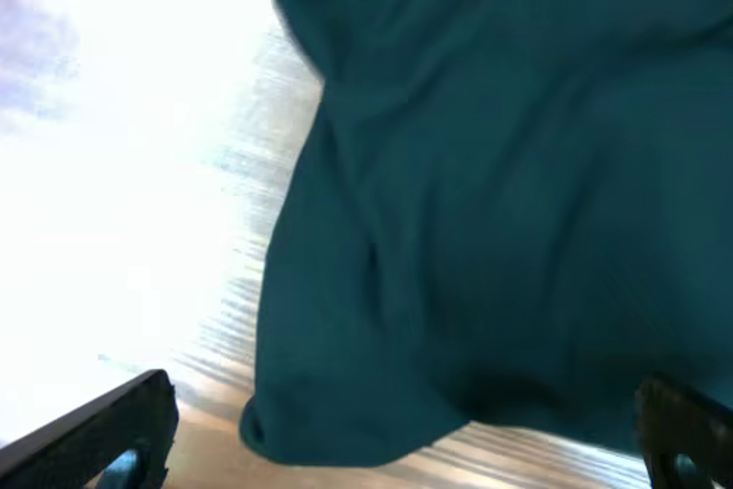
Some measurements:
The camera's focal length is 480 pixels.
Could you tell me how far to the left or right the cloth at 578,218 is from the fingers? Just about 10.8cm to the right.
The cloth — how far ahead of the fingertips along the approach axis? About 20.3cm along the axis.
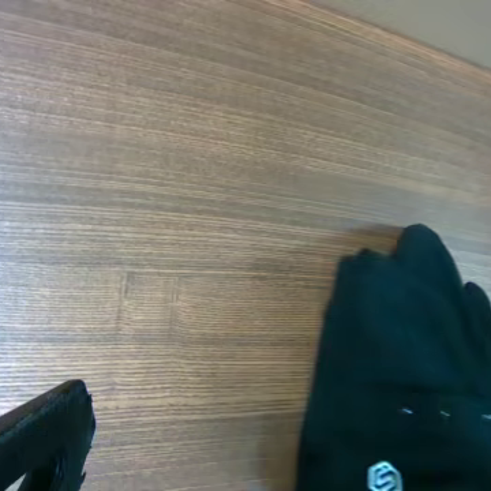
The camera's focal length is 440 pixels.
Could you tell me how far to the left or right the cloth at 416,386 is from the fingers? Just about 8.0cm to the right.
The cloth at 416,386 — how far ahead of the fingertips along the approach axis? About 18.0cm along the axis.
